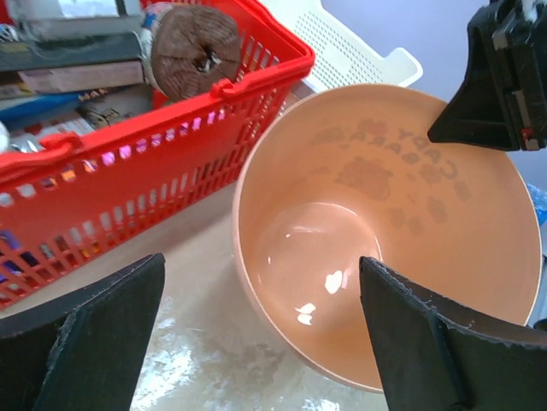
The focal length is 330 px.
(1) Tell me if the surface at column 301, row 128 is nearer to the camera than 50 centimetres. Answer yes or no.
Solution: Yes.
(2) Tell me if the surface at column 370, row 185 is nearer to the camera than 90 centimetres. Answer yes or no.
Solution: Yes.
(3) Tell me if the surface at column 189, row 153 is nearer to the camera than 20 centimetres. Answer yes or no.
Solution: No.
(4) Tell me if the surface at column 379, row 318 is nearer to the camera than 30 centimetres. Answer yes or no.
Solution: Yes.
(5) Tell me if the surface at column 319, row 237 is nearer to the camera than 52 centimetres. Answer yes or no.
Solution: Yes.
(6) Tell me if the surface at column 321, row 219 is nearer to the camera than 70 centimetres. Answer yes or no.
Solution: Yes.
